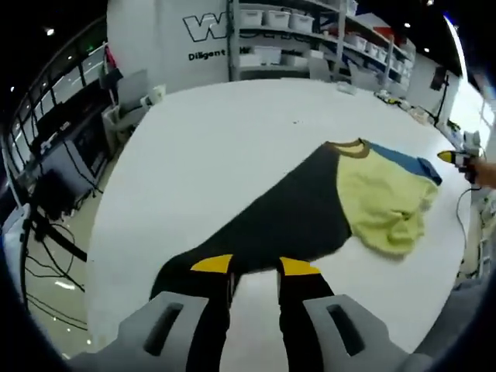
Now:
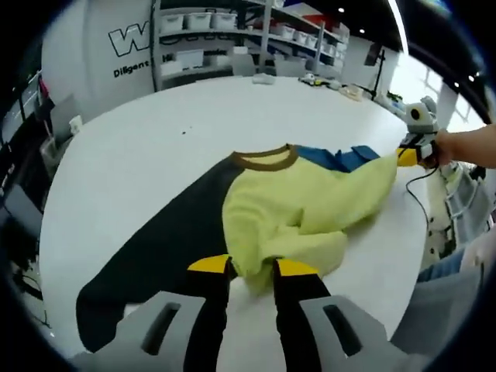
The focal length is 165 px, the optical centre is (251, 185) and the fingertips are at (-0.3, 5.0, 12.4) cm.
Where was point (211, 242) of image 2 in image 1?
[326, 216]
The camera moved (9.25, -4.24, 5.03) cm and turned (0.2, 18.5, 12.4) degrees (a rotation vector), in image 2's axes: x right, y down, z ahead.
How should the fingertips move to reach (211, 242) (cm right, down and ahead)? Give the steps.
Same point in image 1: (326, 216)
Lens distortion: too large to triangulate
Depth ≈ 19.1 cm
Right of the camera ≈ -5.0 cm
Down from the camera ≈ 7.1 cm
From the fingertips = (right, down, depth) - fingertips = (-5.0, 7.1, 19.1) - (-0.3, 5.0, 12.4) = (-4.7, 2.1, 6.7) cm
Would the fingertips close on that exact spot? no
